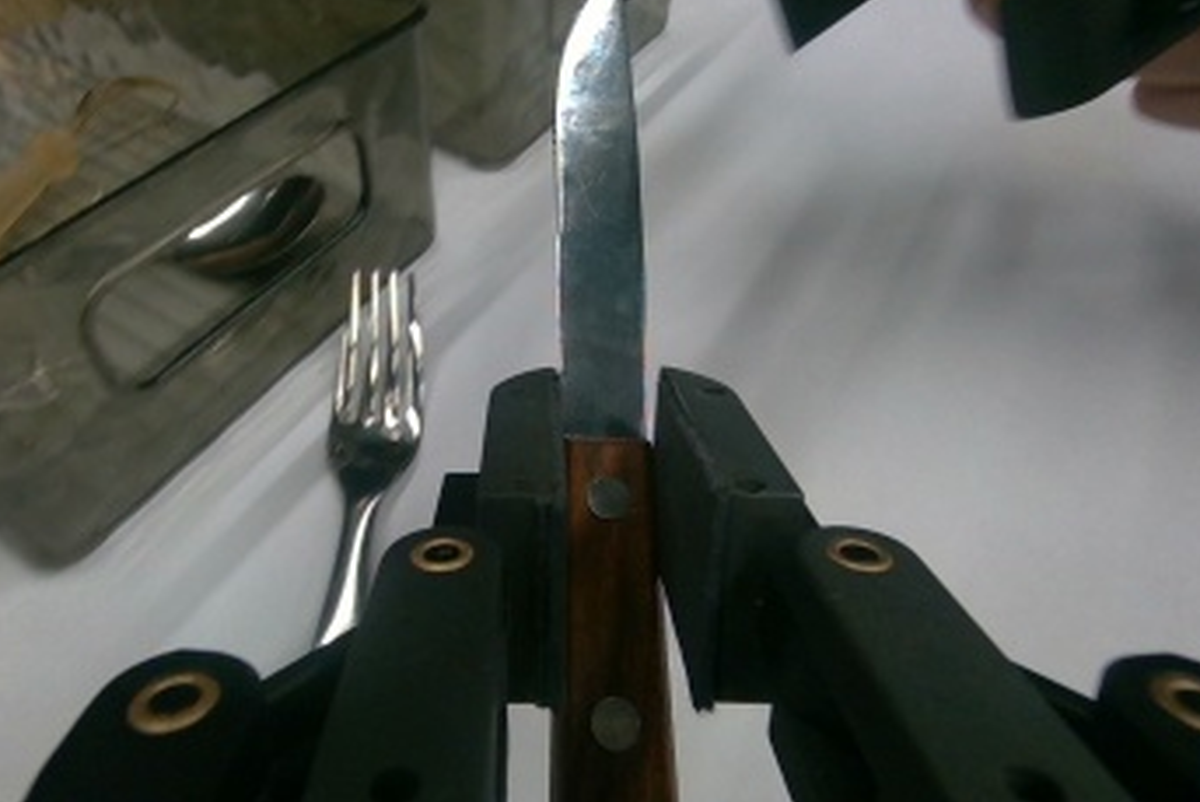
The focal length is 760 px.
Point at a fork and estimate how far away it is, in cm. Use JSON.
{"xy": [369, 415], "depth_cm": 20.7}
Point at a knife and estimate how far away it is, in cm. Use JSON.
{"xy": [600, 229], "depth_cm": 10.6}
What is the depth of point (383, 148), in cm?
20.7
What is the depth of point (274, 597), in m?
0.17
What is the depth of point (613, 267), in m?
0.10
